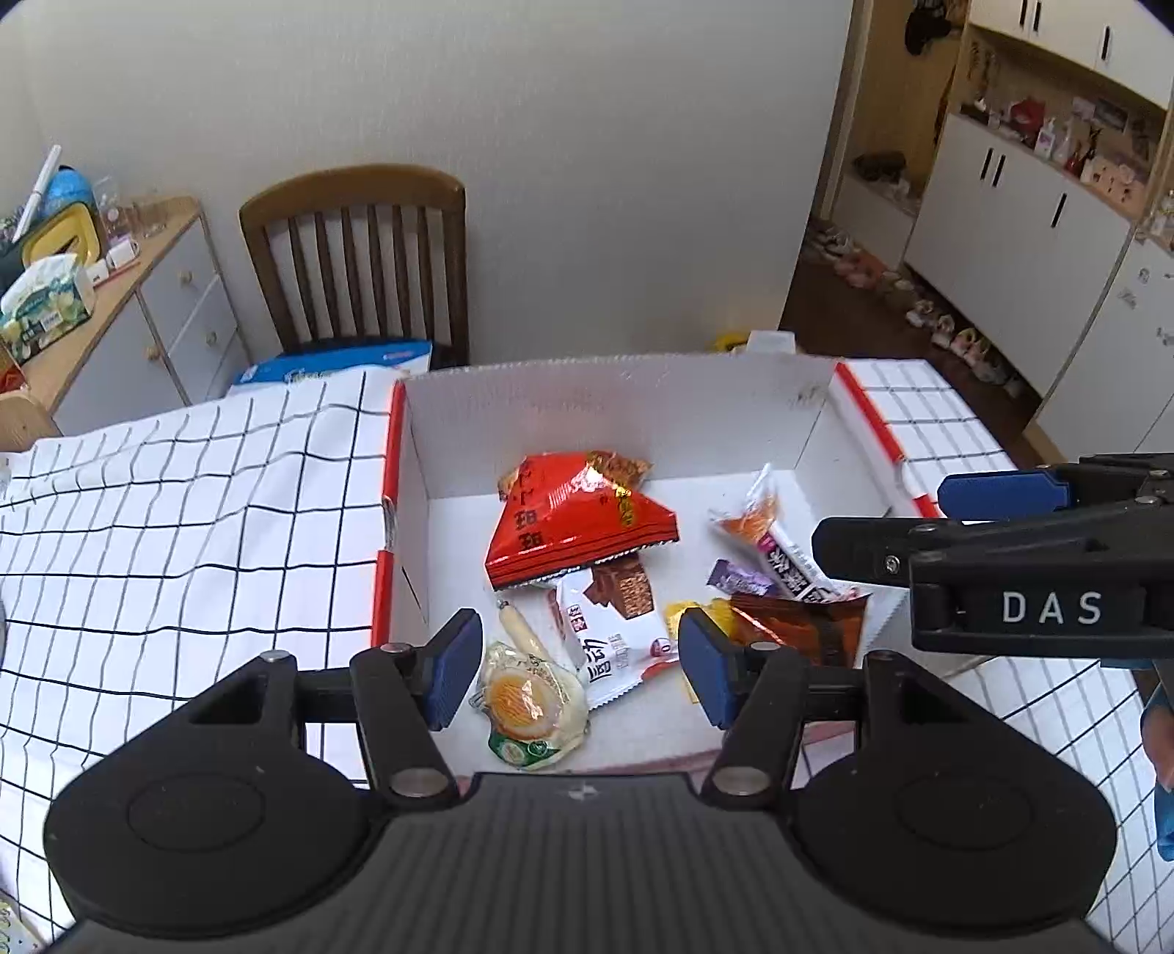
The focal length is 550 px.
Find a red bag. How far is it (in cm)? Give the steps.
Position in the image: (569, 518)
Edges: (554, 454), (587, 565)
Size in pixels = √((587 - 554)² + (565 - 454)²) = 116 px
Physical size ≈ 6.3 cm
Distance = focal length · physical size / size in pixels = 550 · 6.3 / 116 = 29.9 cm
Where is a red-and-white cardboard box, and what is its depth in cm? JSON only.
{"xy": [706, 419], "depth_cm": 34.0}
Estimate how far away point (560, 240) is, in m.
1.009
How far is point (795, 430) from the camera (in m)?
0.358
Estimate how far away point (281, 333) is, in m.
0.975
